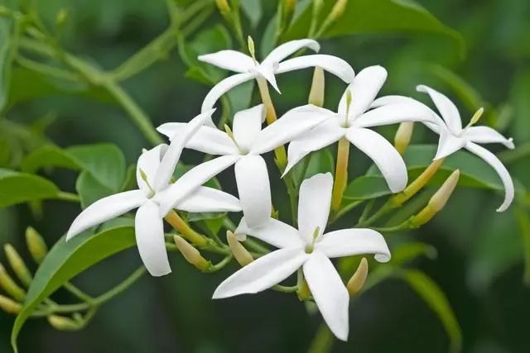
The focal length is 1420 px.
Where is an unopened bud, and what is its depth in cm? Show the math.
Pixel: (17, 264)
Edge pixels: (6, 244), (29, 284)
Apparent size = sqrt((29 - 6)^2 + (284 - 244)^2) = 46 px
Actual size: about 1.1 cm
Depth = focal length * actual size / apparent size = 1420 * 1.1 / 46 = 34.0 cm
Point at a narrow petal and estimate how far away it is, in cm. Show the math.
Pixel: (262, 273)
Edge pixels: (213, 296), (305, 253)
Apparent size = sqrt((305 - 213)^2 + (296 - 253)^2) = 102 px
Actual size: about 1.9 cm
Depth = focal length * actual size / apparent size = 1420 * 1.9 / 102 = 26.5 cm
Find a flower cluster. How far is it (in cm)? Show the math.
Pixel: (256, 174)
Edge pixels: (67, 234), (478, 118)
Apparent size = sqrt((478 - 67)^2 + (234 - 118)^2) = 427 px
Actual size: about 8.3 cm
Depth = focal length * actual size / apparent size = 1420 * 8.3 / 427 = 27.6 cm
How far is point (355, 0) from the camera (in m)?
0.329
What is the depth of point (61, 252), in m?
0.299
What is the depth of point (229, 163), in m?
0.273
